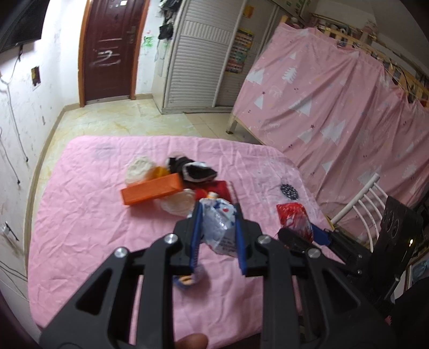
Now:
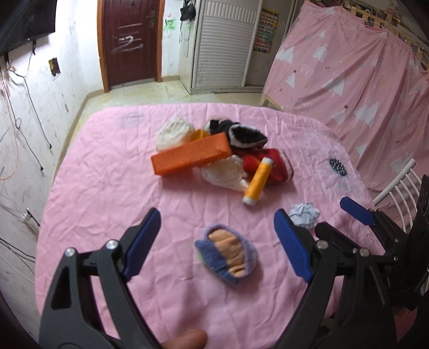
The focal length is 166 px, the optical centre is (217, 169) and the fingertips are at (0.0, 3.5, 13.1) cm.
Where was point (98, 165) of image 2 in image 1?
[78, 193]
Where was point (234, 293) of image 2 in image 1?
[188, 298]
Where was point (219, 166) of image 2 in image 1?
[174, 198]
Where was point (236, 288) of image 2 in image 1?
[189, 294]
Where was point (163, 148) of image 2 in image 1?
[130, 182]
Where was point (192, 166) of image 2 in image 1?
[153, 198]
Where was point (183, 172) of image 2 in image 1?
[146, 202]
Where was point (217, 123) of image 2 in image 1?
[175, 160]
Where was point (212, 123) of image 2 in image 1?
[171, 160]
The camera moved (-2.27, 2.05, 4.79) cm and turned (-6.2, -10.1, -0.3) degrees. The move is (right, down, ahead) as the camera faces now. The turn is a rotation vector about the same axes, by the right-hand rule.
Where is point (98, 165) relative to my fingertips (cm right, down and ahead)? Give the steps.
In image 1: (78, 193)
Lens distortion: too large to triangulate
Depth ≈ 19.3 cm
Right of the camera ≈ -17.0 cm
Down from the camera ≈ -0.6 cm
Offset = (right, down, depth) - fingertips = (-17.0, -0.6, 19.3) - (0.0, 3.5, 13.1) = (-17.0, -4.1, 6.2) cm
Between the fingers? no
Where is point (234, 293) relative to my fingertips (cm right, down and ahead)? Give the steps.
In image 1: (188, 298)
Lens distortion: too large to triangulate
Depth ≈ 12.3 cm
Right of the camera ≈ 1.6 cm
Down from the camera ≈ 11.6 cm
Offset = (right, down, depth) - fingertips = (1.6, 11.6, 12.3) - (0.0, 3.5, 13.1) = (1.6, 8.1, -0.8) cm
Between the fingers? no
